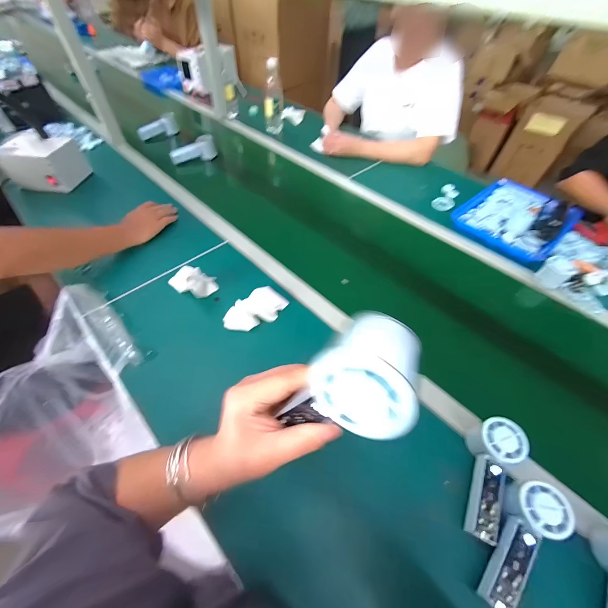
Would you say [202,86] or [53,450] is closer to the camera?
[53,450]

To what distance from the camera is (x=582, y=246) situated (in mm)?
725

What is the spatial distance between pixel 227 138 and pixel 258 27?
1.308m

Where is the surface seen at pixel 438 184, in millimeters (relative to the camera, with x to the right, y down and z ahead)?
(453, -400, 921)

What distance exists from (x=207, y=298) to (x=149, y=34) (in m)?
2.077

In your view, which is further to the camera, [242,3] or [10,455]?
[242,3]

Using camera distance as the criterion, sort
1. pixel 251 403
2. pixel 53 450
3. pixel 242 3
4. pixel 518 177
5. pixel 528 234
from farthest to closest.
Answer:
1. pixel 518 177
2. pixel 242 3
3. pixel 528 234
4. pixel 53 450
5. pixel 251 403

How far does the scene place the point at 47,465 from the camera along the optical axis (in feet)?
2.070

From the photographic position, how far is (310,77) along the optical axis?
2187 mm

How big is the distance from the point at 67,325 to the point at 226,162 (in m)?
1.107

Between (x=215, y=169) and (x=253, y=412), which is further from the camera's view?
(x=215, y=169)

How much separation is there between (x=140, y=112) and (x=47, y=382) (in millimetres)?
2057

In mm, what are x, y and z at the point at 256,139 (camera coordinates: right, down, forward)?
(-206, -715, 1187)

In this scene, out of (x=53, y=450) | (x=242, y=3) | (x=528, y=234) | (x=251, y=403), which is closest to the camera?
(x=251, y=403)

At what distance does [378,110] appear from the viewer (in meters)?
1.106

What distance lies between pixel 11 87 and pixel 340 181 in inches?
50.97

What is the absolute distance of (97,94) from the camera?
0.883 metres

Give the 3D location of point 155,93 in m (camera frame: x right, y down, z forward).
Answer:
(-0.821, -1.167, 1.520)

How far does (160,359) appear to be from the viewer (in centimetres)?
49.0

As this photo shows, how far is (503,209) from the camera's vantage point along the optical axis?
2.699 ft

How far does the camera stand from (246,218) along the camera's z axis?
1146 millimetres

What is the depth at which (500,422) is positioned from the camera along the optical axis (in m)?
0.391

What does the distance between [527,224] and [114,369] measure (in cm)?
103.2
